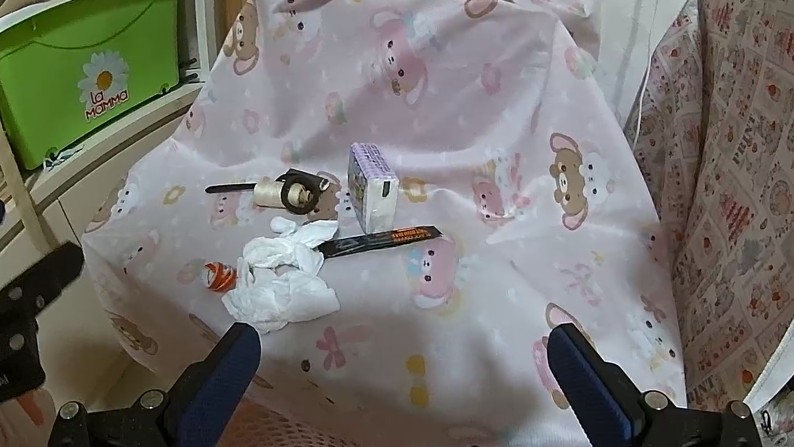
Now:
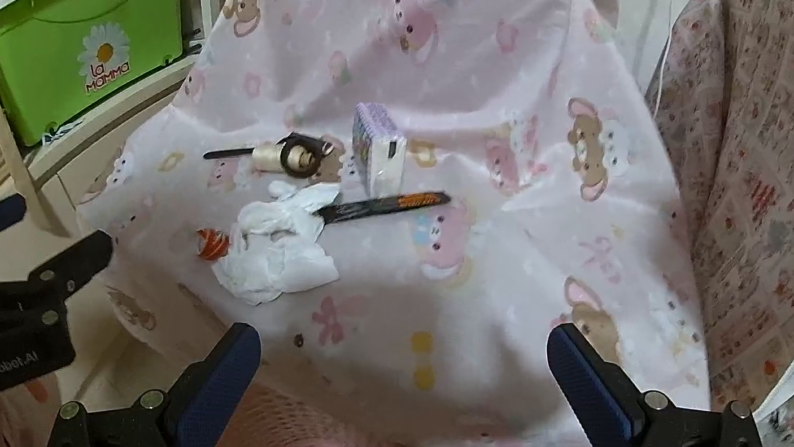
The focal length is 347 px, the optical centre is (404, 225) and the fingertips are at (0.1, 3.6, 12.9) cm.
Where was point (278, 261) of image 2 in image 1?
[283, 293]
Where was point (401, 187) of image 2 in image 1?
[395, 223]
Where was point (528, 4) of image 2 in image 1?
[512, 46]
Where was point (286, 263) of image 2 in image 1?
[291, 295]
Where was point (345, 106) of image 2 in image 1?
[340, 143]
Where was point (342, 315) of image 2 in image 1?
[344, 343]
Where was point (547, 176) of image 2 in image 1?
[530, 208]
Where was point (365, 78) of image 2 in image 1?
[360, 118]
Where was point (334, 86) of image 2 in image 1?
[329, 125]
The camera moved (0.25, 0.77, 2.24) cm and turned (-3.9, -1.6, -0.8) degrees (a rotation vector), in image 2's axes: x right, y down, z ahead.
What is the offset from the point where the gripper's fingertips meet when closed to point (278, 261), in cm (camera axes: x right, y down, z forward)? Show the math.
In image 1: (283, 293)
Lens distortion: small
Corrected for the turn = (283, 293) rotated by (3.9, 1.6, 0.8) degrees = (294, 267)
Parallax in x = 294 - 278 = 16 px
Pixels from centre = 294 - 404 = -110 px
Depth = (focal length * move right - pixels from centre * move ahead) / parallax = (347 * 0.25 - (-110) * 2.24) / 16 = (86.75 - (-246.4)) / 16 = 333.15 / 16 = 20.8 cm
Right of the camera ≈ -8.0 cm
Down from the camera ≈ 2.3 cm
From the fingertips = (right, down, depth) - fingertips = (-8.0, 2.3, 20.8) - (0.1, 3.6, 12.9) = (-8.1, -1.3, 7.9) cm
Between the fingers? no
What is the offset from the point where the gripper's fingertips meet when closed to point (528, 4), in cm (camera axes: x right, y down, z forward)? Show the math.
In image 1: (512, 46)
Lens distortion: too large to triangulate
Depth by eye ≈ 22.1 cm
Right of the camera ≈ 9.8 cm
Down from the camera ≈ -17.5 cm
From the fingertips = (right, down, depth) - fingertips = (9.8, -17.5, 22.1) - (0.1, 3.6, 12.9) = (9.7, -21.1, 9.2) cm
Between the fingers? no
